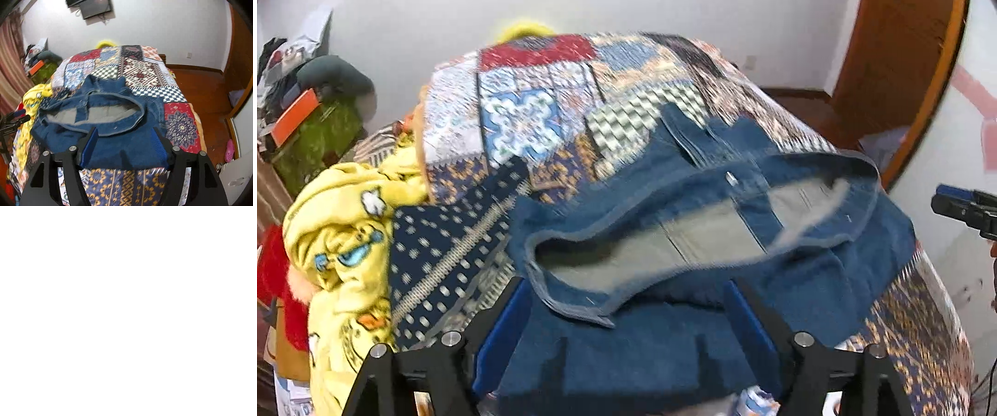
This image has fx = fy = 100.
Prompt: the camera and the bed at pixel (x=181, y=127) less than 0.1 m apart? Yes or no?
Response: no

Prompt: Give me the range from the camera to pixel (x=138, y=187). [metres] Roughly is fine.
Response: approx. 0.16 m

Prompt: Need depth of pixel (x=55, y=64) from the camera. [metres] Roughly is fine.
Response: approx. 1.36 m

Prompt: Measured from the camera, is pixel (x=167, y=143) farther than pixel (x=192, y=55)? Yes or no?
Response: no

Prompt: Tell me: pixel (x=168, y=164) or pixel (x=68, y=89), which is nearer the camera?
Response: pixel (x=168, y=164)

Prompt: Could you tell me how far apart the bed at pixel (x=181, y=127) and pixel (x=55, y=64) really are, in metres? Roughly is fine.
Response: approx. 1.97 m

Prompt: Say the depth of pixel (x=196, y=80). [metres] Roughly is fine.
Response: approx. 1.09 m

